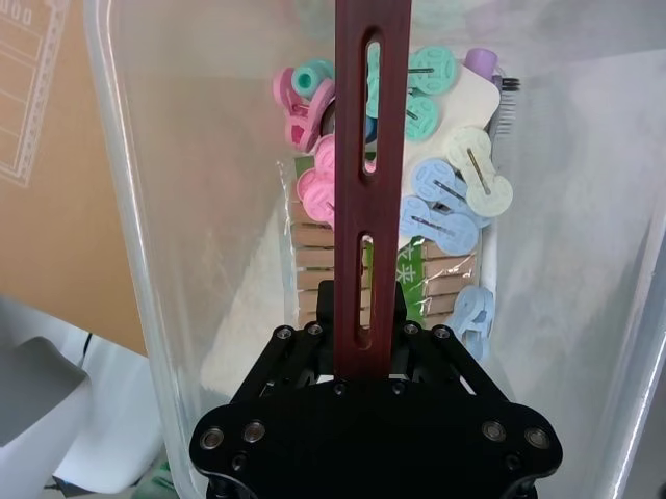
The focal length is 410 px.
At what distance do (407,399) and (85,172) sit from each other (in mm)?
398

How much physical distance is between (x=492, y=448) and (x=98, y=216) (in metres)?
0.421

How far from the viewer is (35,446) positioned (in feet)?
1.504

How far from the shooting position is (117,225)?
41.2 cm

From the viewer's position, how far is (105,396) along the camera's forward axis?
0.686m

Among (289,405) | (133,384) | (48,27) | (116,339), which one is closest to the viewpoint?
(289,405)

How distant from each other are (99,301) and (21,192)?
0.133m

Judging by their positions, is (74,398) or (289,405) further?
(74,398)

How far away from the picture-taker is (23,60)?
356 mm

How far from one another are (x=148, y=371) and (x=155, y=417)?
122mm

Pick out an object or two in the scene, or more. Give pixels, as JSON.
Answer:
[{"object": "slotted handle", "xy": [374, 125]}]

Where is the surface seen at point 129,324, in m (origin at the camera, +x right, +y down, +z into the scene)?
(-0.224, 0.083, 0.450)

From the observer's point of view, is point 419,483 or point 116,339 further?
point 116,339

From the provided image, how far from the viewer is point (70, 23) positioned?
1.130 ft

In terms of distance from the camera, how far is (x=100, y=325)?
45.2 centimetres

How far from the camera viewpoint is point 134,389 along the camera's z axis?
0.748 metres

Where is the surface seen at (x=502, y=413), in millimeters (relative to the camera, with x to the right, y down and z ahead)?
(48, 46, 114)

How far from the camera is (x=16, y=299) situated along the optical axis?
446 millimetres
